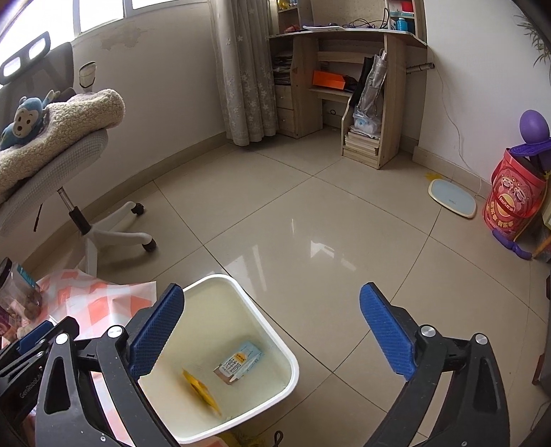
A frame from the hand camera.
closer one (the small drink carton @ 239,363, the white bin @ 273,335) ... the white bin
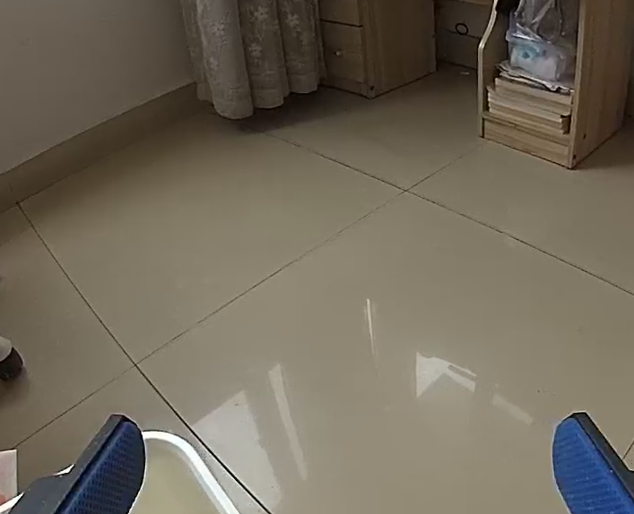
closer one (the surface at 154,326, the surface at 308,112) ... the surface at 154,326
